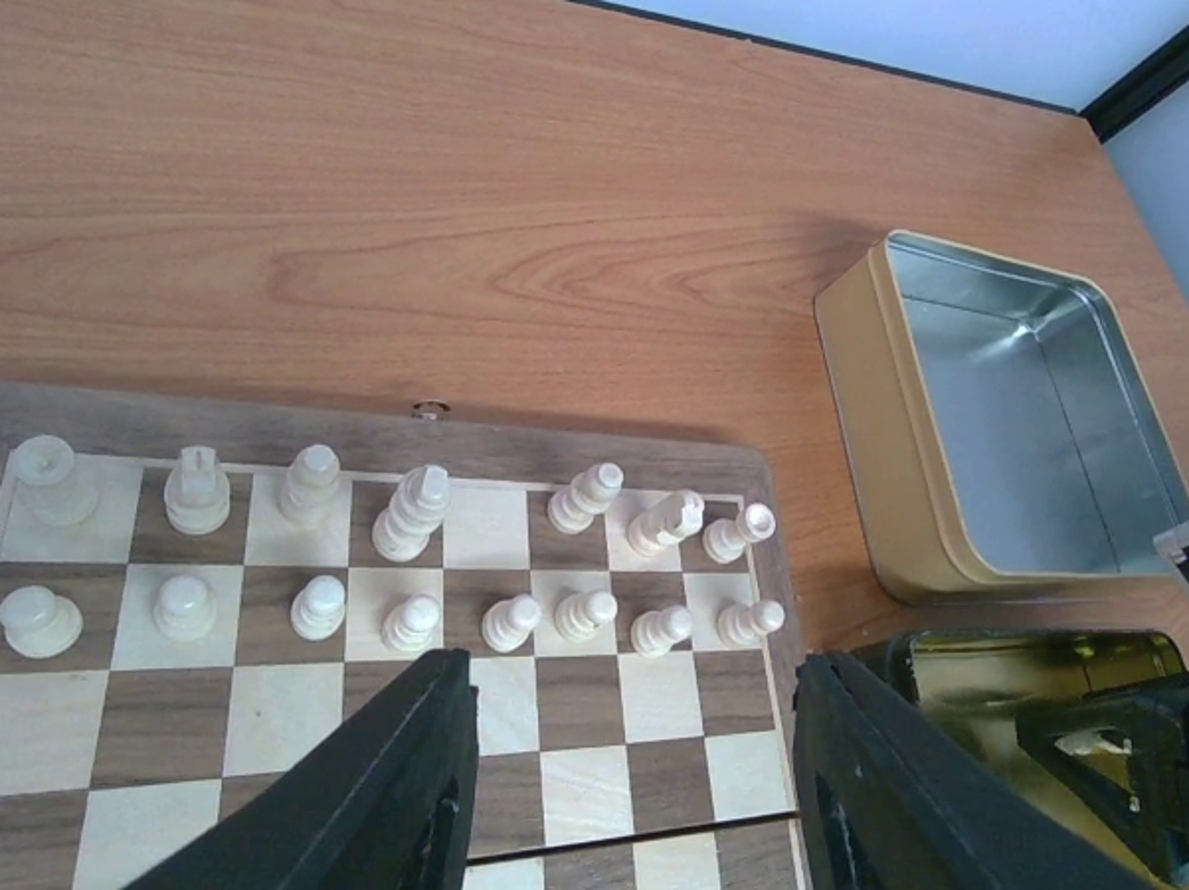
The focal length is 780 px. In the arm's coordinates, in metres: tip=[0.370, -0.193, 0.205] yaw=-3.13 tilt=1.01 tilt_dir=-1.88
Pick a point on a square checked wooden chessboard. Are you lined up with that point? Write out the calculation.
Square checked wooden chessboard: pixel (139, 736)
Going straight down, the gripper lands at: (374, 783)
Error right in the image: about -0.067 m
Error up in the image: about 0.008 m
Image right, in the arm's axes = (cos(yaw), sin(yaw)) = (cos(-3.13), sin(-3.13)) = (-1.000, -0.012)
Image up, in the arm's axes = (-sin(yaw), cos(yaw)) = (0.012, -1.000)
Move = error right * image right + error up * image up = -0.067 * (-1.000, -0.012) + 0.008 * (0.012, -1.000) = (0.067, -0.007) m
Target = tip + move = (0.370, -0.193) + (0.067, -0.007) = (0.437, -0.200) m
Distance to move = sqrt(0.067^2 + (-0.007)^2) = 0.067 m
Lined up (within 0.02 m)? 0.067 >= 0.02, so no
